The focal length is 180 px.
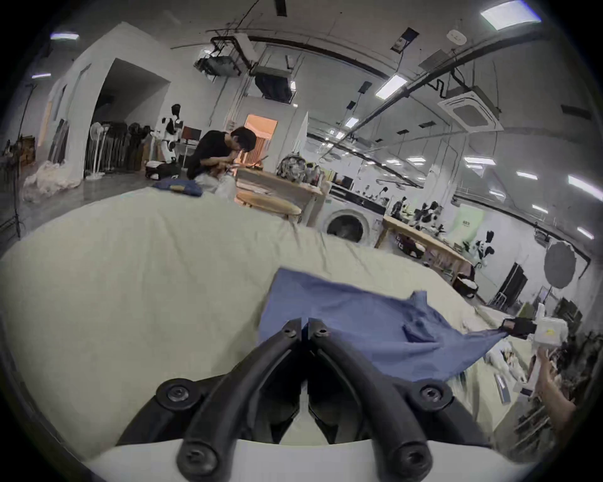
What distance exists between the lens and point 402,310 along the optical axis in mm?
501

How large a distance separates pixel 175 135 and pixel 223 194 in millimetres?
2715

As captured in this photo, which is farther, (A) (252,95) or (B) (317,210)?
(A) (252,95)

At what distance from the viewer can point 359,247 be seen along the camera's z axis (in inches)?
40.32

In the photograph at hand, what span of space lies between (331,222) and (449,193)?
696.5 centimetres

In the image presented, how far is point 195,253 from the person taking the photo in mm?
421

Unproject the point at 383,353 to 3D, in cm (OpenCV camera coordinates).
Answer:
(13.6, 18.7, 24.0)

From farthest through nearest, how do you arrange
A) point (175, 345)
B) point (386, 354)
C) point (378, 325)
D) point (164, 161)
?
1. point (164, 161)
2. point (378, 325)
3. point (386, 354)
4. point (175, 345)

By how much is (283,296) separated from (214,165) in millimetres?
1507

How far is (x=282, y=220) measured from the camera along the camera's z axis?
0.969 m

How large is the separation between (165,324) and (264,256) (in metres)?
0.359

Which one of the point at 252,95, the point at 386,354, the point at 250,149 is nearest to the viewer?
the point at 386,354

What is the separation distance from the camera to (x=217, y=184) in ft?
4.810

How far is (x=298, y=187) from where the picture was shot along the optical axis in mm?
1560

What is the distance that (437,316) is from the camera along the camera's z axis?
0.502m

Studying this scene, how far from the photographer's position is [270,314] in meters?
0.340

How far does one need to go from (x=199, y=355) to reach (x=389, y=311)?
509mm

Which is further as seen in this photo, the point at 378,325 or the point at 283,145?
the point at 283,145

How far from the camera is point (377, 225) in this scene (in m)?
1.605

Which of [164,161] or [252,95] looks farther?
[252,95]

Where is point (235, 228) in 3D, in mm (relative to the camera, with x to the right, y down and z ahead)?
(-256, -51, 655)

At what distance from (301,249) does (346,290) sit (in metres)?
0.260

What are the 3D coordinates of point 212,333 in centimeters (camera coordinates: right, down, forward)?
(-15.1, 15.7, 25.4)
